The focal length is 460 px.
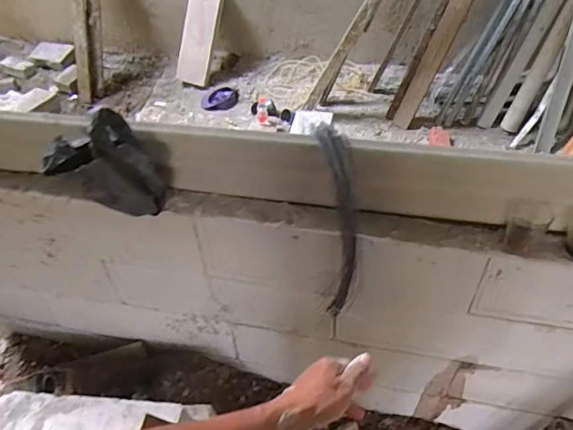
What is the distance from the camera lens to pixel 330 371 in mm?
539

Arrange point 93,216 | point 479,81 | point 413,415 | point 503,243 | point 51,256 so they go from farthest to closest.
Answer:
point 479,81
point 413,415
point 51,256
point 93,216
point 503,243

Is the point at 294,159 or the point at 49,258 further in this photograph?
the point at 49,258

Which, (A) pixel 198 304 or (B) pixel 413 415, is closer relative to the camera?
(A) pixel 198 304

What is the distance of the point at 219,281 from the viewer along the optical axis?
1.148 metres

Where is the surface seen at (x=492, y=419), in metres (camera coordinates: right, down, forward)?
(0.576, 0.572, 1.283)

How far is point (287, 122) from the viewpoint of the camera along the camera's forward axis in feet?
8.445

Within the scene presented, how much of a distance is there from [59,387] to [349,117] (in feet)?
6.294

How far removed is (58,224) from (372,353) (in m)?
0.859

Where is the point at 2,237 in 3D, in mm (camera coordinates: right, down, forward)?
(-755, 59, 1222)

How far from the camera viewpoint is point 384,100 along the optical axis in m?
2.802

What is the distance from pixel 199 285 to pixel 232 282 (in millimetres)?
93

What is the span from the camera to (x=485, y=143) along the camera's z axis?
8.027 ft

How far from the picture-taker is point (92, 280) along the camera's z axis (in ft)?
4.229

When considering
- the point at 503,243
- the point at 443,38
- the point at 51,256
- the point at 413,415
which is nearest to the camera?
the point at 503,243

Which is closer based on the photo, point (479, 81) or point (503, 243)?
point (503, 243)

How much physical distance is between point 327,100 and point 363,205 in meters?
1.997

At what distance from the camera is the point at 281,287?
112.9 cm

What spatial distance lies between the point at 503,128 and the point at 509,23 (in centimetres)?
54.5

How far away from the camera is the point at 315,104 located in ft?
8.673

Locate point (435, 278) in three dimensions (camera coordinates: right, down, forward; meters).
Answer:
(0.311, 0.132, 0.957)

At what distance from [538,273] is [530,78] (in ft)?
6.289

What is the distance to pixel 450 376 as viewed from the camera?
1.202m
